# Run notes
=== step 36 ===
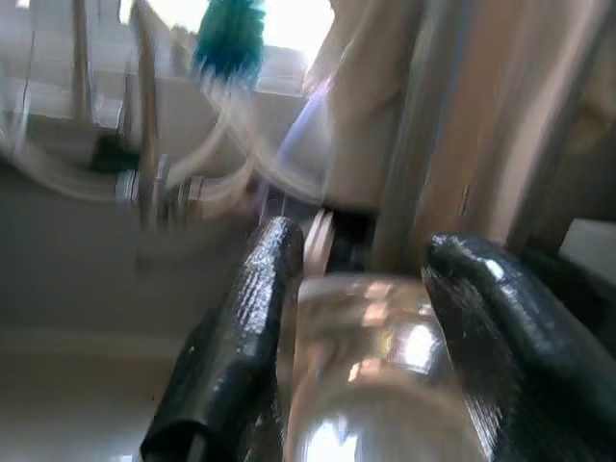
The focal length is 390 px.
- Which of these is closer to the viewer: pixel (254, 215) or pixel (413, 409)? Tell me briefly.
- Pixel (413, 409), by the look of it.
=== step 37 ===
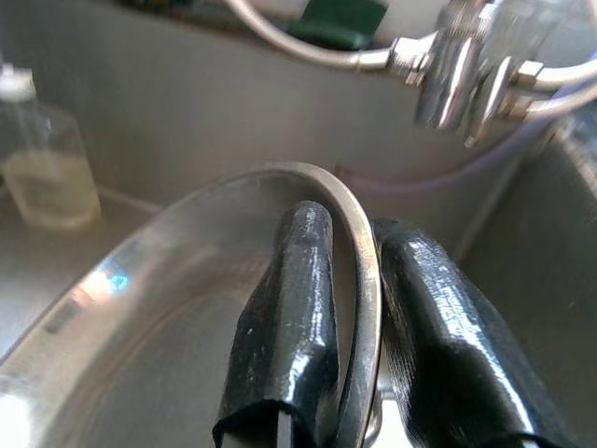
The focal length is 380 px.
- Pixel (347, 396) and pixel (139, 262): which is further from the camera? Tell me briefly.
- Pixel (139, 262), it's more distant.
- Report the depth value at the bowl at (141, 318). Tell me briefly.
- Close to 21.3 cm.
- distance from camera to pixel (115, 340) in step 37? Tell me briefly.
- 21.1 cm, roughly.
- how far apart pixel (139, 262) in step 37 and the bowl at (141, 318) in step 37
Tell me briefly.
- approx 3.2 cm
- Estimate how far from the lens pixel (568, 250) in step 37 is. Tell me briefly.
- Roughly 20.5 cm from the viewpoint.
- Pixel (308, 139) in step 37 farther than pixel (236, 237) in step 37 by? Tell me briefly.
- Estimated 15.3 cm.
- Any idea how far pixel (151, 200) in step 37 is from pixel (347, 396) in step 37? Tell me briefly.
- About 43.7 cm apart.
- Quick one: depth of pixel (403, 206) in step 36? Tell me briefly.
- Somewhere near 29.6 cm.
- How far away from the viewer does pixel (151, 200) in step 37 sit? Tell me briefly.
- 45.5 cm or so.
